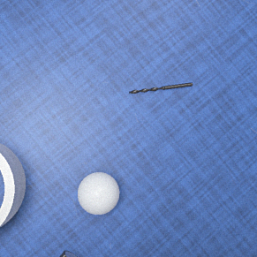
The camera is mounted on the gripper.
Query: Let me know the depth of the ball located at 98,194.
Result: Roughly 34.8 cm.
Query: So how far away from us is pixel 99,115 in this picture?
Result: Roughly 39.1 cm.
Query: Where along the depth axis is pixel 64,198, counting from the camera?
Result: Roughly 38.5 cm.
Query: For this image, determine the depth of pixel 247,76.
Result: Roughly 40.3 cm.
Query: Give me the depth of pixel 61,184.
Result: Roughly 38.5 cm.
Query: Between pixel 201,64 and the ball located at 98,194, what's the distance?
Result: Roughly 17.4 cm.
